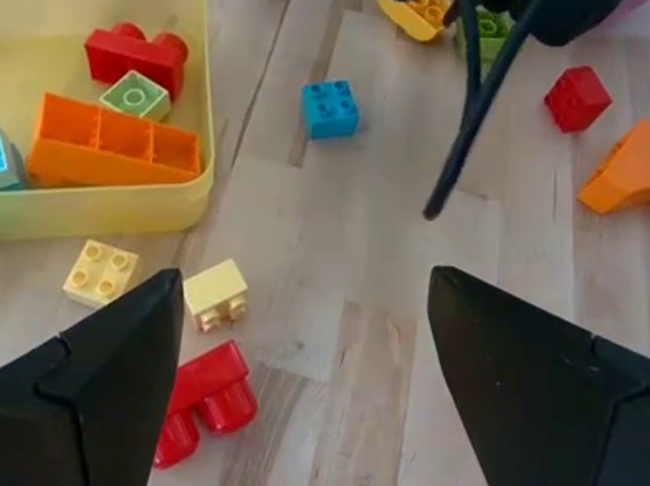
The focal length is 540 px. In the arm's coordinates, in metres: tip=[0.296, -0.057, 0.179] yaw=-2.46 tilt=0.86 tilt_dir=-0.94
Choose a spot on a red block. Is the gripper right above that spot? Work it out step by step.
Red block: at (204, 399)
Going straight down, the gripper lands at: (263, 412)
Gap right in the picture: about -0.030 m
Gap up in the picture: about 0.004 m
Picture right, in the arm's axes = (cos(yaw), sin(yaw)) = (cos(-2.46), sin(-2.46)) = (-0.777, -0.630)
Picture up, in the arm's axes = (-sin(yaw), cos(yaw)) = (0.630, -0.777)
Move = gap right * picture right + gap up * picture up = -0.030 * (-0.777, -0.630) + 0.004 * (0.630, -0.777) = (0.026, 0.016) m
Target = tip + move = (0.296, -0.057) + (0.026, 0.016) = (0.322, -0.041) m
Length of the move = sqrt(0.026^2 + 0.016^2) = 0.031 m
Lined up (within 0.02 m)? 0.031 >= 0.02, so no
